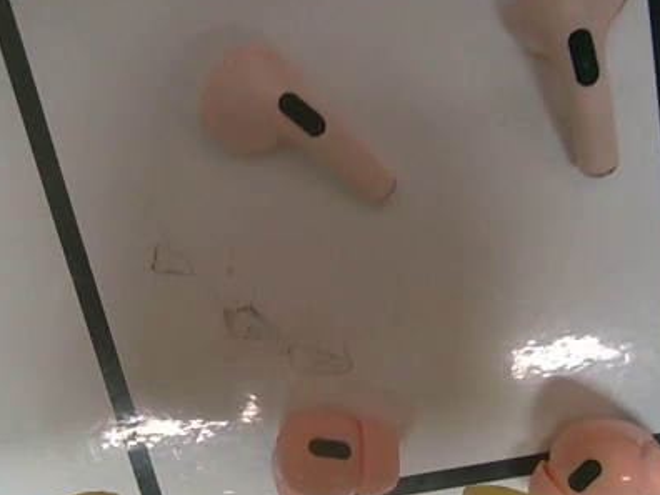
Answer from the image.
Measured from the camera, the point at 327,80 is 11 cm away.
Looking through the camera, the point at 569,172 is about 11 cm away.
The real-world distance between the point at 19,89 and the point at 319,285 is approximately 6 cm.
The point at 4,367 appears at a camera distance of 12 cm.
The straight-line distance between the point at 329,309 and the point at 569,172 is 4 cm.
The distance from the camera to the point at 319,285 is 11 cm.
Looking through the camera, the point at 19,89 is about 11 cm away.
The depth of the point at 364,199 is 11 cm.
